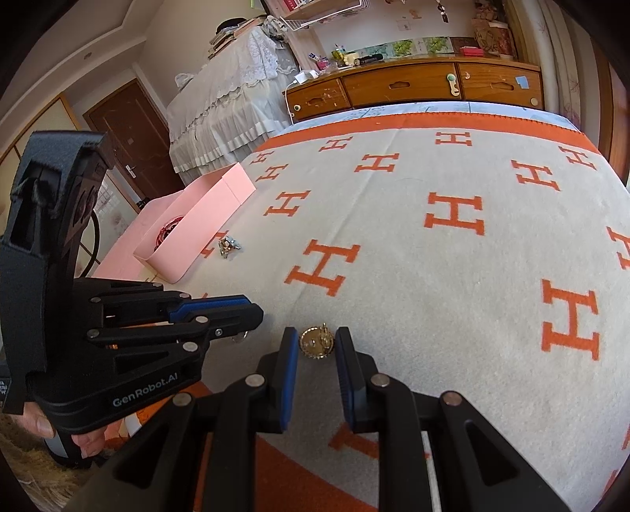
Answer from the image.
Would the drawers @ (414, 89) be more than 29 centimeters from the camera in this shot? (yes/no)
Yes

Would point (192, 210) be more than 10 centimeters from the camera in this shot? (yes/no)
Yes

Would the pendant @ (316, 343) be more than 9 centimeters from the camera in this shot? (yes/no)
Yes

Would point (123, 376) be more than 3 centimeters from the camera in this shot? (yes/no)
Yes

Would point (268, 99) be more than 60 centimeters from the camera in this shot? (yes/no)
Yes

Would point (375, 112) be more than 20 centimeters from the camera in this shot? (yes/no)
Yes

what depth is point (475, 403) at
Its depth is about 7.9 centimeters.

Does point (109, 305) appear deeper in the image than point (136, 385)? (yes/no)
Yes

